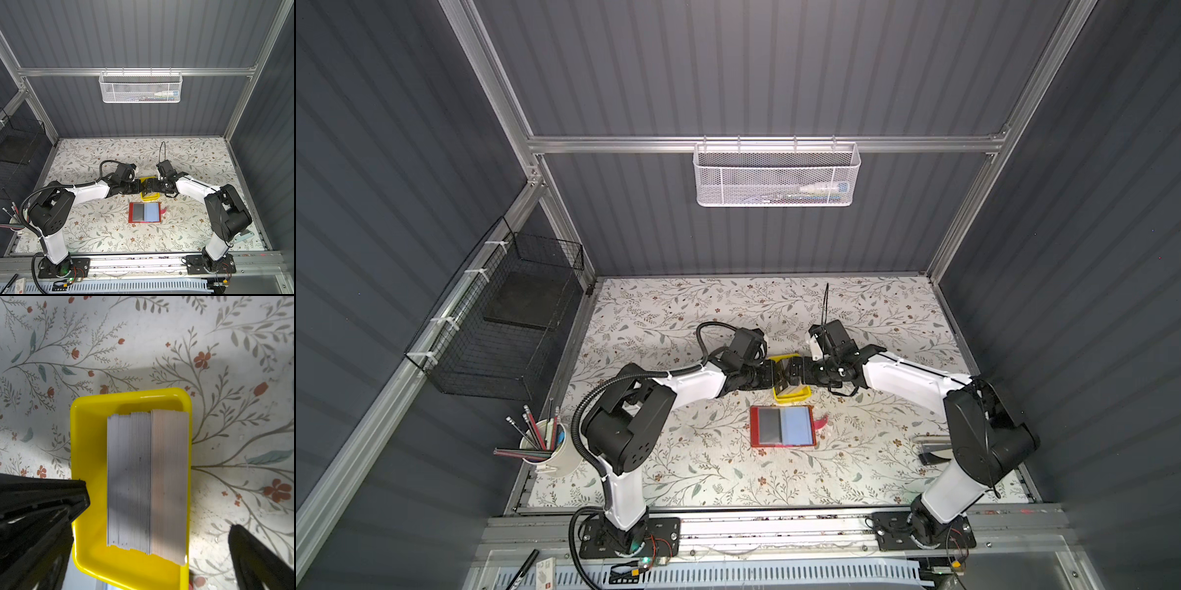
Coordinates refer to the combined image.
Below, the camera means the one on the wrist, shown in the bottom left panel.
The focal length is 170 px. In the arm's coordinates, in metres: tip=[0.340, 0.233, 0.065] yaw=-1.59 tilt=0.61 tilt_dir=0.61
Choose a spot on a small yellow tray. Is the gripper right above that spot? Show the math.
Small yellow tray: at (90, 438)
Spot straight below the gripper: (154, 527)
Gap right in the image ≈ -0.061 m
Gap up in the image ≈ 0.052 m
Image right, in the arm's axes = (cos(yaw), sin(yaw)) = (cos(-1.59), sin(-1.59)) = (-0.019, -1.000)
Image up, in the arm's axes = (-sin(yaw), cos(yaw)) = (1.000, -0.019)
Move = gap right · image right + gap up · image up = -0.061 · (-0.019, -1.000) + 0.052 · (1.000, -0.019) = (0.053, 0.060) m
Goal = tip + move = (0.340, 0.233) + (0.053, 0.060) = (0.393, 0.293) m
Length of the move = √(0.053² + 0.060²) = 0.080 m
Lined up (within 0.02 m)? 0.080 ≥ 0.02, so no
